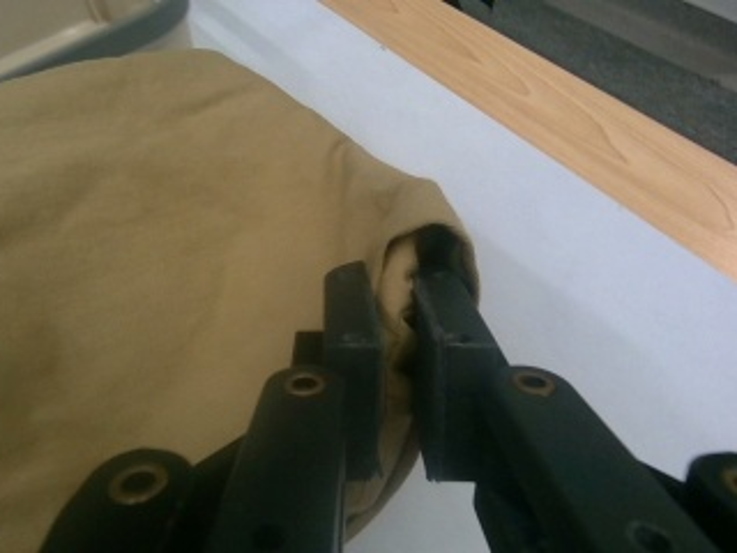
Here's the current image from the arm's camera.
The surface at (x=318, y=236) lies at roughly 0.176 metres from the camera.
The surface at (x=300, y=247) lies at roughly 0.173 metres from the camera.
The surface at (x=293, y=383) lies at roughly 0.071 metres from the camera.
The surface at (x=210, y=93) lies at roughly 0.193 metres from the camera.
The surface at (x=176, y=385) lies at roughly 0.141 metres from the camera.
The surface at (x=160, y=116) lies at roughly 0.184 metres from the camera.
The camera's distance to the surface at (x=551, y=261) comes out to 0.261 metres.
